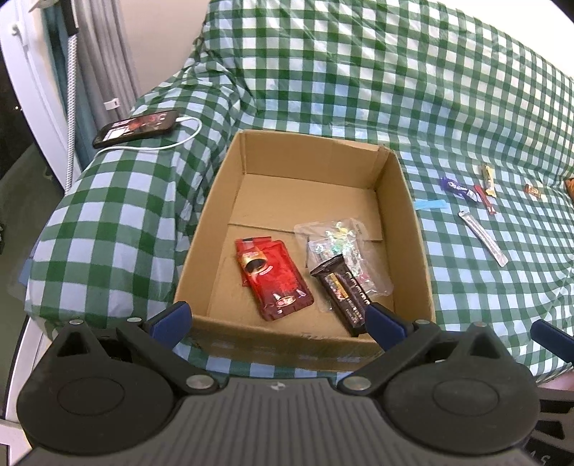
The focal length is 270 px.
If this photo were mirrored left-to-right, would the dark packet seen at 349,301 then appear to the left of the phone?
yes
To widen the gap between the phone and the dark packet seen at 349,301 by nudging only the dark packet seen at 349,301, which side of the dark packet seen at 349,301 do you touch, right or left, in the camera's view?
left
